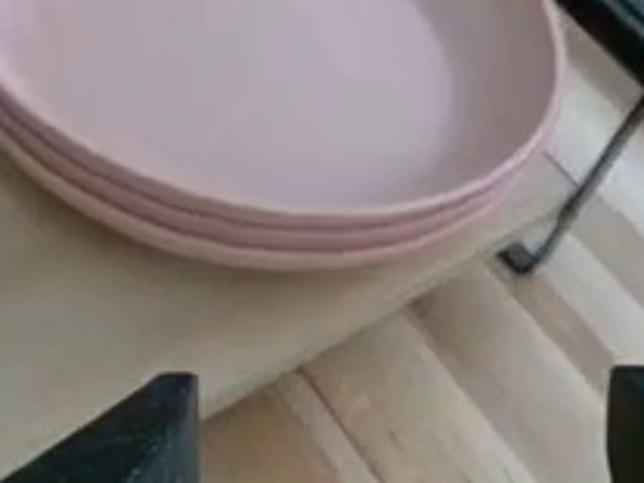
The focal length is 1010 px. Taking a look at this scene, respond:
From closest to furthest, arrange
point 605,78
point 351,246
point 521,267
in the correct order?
point 351,246
point 521,267
point 605,78

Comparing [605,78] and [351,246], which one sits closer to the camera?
[351,246]

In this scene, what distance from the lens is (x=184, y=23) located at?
332 mm

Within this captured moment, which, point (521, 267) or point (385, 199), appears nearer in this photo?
point (385, 199)

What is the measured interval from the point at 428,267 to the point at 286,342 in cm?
5.6

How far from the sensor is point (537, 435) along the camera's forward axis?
0.339 metres

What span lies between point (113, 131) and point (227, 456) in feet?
0.338

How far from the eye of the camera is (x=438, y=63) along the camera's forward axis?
1.130ft

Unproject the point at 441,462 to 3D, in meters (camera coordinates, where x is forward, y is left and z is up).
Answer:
(0.324, -0.038, -0.071)

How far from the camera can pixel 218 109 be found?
31.5cm

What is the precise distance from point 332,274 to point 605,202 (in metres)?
0.163

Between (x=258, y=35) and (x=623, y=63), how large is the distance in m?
0.212

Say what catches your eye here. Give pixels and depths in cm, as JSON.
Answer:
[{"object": "shelf", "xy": [156, 323], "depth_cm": 27.7}]

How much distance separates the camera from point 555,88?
316 mm

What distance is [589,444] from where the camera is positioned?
13.50 inches

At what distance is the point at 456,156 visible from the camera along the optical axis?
31.5cm

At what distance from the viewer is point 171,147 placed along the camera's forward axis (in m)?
0.297

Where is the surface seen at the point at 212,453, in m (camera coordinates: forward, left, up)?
(0.307, 0.033, -0.064)
